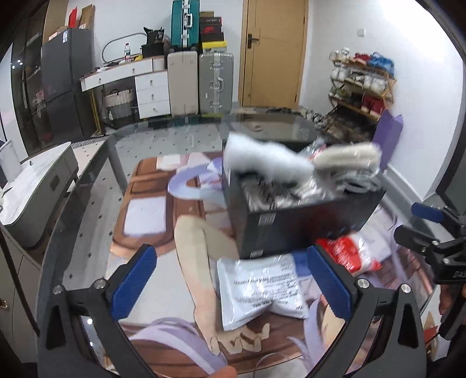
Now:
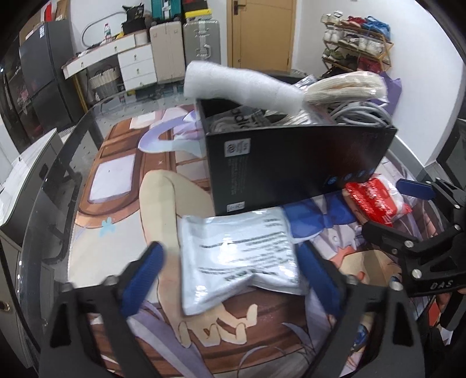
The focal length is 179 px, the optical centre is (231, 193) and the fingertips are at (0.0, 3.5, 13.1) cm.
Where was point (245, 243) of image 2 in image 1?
[266, 281]
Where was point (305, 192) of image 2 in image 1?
[308, 242]
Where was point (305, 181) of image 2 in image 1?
[309, 236]
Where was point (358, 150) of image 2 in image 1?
[352, 212]
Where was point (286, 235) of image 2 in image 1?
[294, 276]
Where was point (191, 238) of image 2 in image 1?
[226, 276]
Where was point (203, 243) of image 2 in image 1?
[236, 280]
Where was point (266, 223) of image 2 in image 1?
[280, 267]
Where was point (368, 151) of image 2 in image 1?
[360, 210]
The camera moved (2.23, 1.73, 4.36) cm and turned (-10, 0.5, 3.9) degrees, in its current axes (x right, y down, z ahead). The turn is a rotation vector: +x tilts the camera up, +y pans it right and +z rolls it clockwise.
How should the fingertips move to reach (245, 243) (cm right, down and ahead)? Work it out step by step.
Same point in image 1: (266, 281)
Lens distortion: too large to triangulate
Depth by eye ~ 11.6 cm
Right of the camera ~ 0.9 cm
Down from the camera ~ 3.4 cm
From the fingertips = (right, down, depth) - fingertips = (0.9, 3.4, 11.6) - (0.0, 3.5, 13.1) = (0.9, -0.1, -1.5) cm
If I closed now, would that point be between the fingertips? yes
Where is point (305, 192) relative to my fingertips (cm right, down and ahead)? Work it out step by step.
Same point in image 1: (308, 242)
Lens distortion: too large to triangulate
Depth by eye ~ 13.7 cm
Right of the camera ~ 6.0 cm
Down from the camera ~ -0.1 cm
From the fingertips = (right, down, depth) - fingertips = (6.0, -0.1, 13.7) - (0.0, 3.5, 13.1) = (6.0, -3.6, 0.6) cm
If I closed now, would that point be between the fingertips? no
